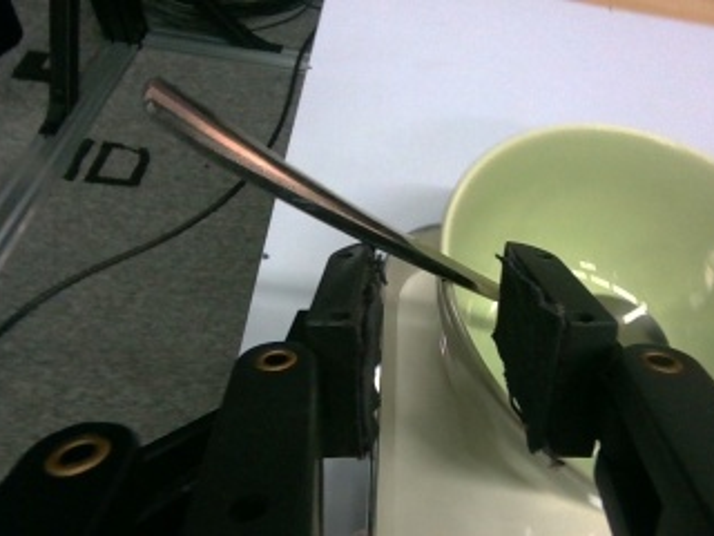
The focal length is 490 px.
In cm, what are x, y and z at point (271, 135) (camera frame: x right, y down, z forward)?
(-18.8, -29.6, 109.8)

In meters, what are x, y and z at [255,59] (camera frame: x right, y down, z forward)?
(-0.252, -0.524, 1.237)

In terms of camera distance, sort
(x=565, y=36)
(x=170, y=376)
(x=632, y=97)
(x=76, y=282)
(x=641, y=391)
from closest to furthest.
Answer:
(x=641, y=391), (x=632, y=97), (x=565, y=36), (x=170, y=376), (x=76, y=282)

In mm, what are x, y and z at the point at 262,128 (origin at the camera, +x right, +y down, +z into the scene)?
(-210, -313, 1108)

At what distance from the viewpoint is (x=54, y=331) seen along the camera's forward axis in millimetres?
825

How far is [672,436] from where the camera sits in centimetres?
5.3

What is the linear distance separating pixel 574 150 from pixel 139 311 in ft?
2.739

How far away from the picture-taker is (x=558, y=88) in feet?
0.901

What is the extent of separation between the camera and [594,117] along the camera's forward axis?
0.863ft

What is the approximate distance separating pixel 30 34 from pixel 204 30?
398 mm

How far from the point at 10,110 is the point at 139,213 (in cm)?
40.7

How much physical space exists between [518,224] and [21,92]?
4.201 ft

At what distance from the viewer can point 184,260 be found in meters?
0.915

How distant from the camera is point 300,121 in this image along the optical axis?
0.785ft

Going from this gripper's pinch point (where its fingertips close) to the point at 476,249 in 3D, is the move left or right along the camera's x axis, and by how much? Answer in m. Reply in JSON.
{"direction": "right", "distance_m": 0.019}

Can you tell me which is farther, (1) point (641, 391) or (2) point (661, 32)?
(2) point (661, 32)

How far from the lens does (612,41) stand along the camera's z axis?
0.310 metres

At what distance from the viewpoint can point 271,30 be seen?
4.238ft

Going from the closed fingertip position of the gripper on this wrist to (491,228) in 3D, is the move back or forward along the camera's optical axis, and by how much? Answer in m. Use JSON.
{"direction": "forward", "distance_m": 0.043}

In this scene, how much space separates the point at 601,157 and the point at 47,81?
1302 mm

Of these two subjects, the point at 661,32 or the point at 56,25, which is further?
the point at 56,25

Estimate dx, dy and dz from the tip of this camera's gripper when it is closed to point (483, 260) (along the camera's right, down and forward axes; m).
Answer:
(0.023, -0.010, 0.046)

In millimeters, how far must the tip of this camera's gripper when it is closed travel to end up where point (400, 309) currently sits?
73

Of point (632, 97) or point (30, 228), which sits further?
point (30, 228)

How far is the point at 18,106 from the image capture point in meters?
1.086

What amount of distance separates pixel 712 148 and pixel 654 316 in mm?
150

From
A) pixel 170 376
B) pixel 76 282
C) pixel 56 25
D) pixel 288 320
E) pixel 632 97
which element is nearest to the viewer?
pixel 288 320
